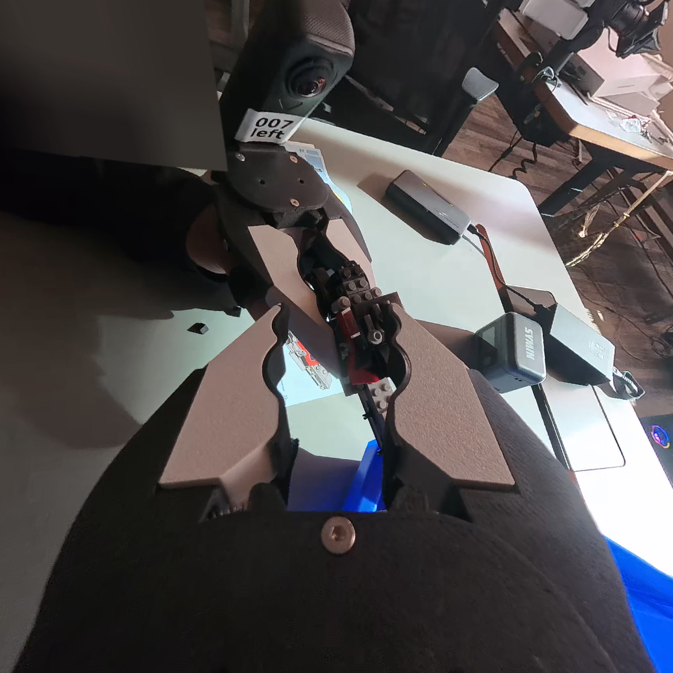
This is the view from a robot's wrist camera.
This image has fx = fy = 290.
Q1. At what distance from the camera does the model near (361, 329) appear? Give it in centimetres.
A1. About 15.2 cm from the camera.

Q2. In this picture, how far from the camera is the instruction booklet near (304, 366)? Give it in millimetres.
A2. Close to 280 mm.

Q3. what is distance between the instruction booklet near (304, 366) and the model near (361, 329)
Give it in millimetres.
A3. Around 140 mm.

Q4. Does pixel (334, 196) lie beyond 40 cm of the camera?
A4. Nope

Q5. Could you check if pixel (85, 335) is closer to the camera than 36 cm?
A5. Yep

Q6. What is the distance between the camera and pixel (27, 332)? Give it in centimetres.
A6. Pixel (27, 332) sits about 22.5 cm away.

